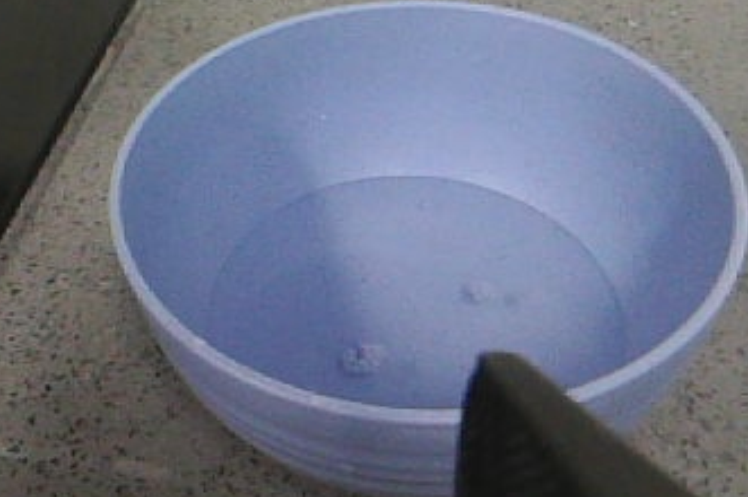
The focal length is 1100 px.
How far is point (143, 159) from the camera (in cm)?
28.6
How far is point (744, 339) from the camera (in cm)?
30.8
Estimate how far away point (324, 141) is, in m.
0.334
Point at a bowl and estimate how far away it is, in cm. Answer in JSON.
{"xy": [369, 195], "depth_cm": 33.8}
